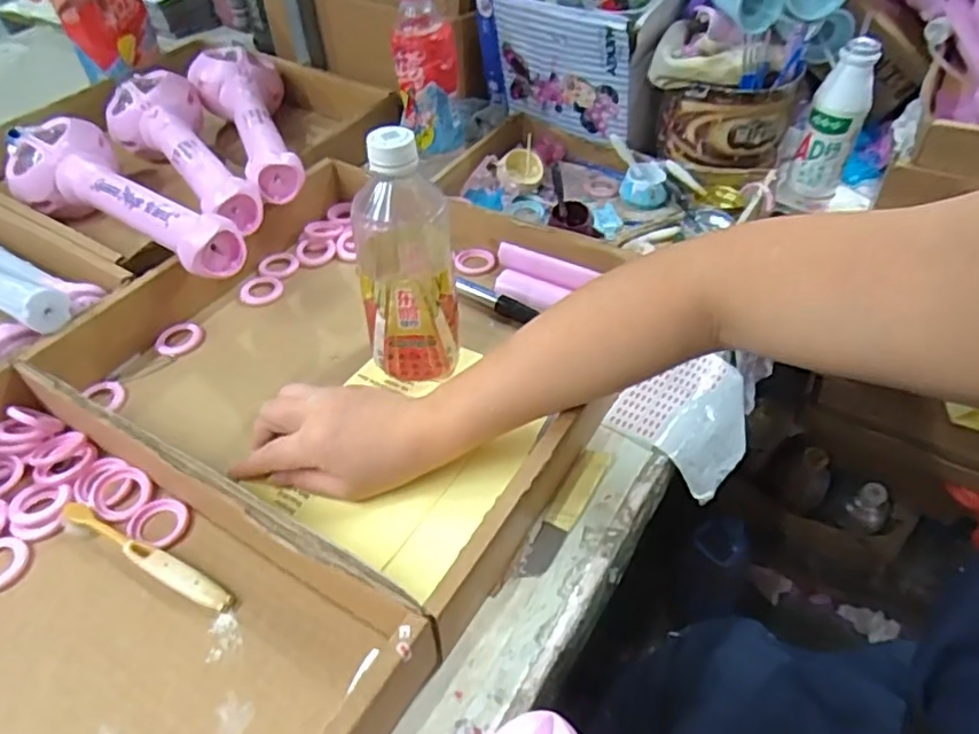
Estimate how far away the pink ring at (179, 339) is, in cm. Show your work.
Endpoints: (154, 350), (203, 328)
Physical size ≈ 4.5 cm
Size in pixels = √((203 - 154)² + (350 - 328)²) = 54 px
Focal length ≈ 670 px
Depth = focal length · physical size / size in pixels = 670 · 4.5 / 54 = 55.8 cm
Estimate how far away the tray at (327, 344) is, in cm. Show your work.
Endpoints: (143, 277), (526, 535)
Physical size ≈ 37.5 cm
Size in pixels = √((526 - 143)² + (535 - 277)²) = 462 px
Depth = focal length · physical size / size in pixels = 670 · 37.5 / 462 = 54.4 cm
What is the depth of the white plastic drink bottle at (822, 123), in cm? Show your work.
Endpoints: (872, 38), (794, 212)
Physical size ≈ 18.6 cm
Size in pixels = √((872 - 794)² + (212 - 38)²) = 191 px
Depth = focal length · physical size / size in pixels = 670 · 18.6 / 191 = 65.2 cm
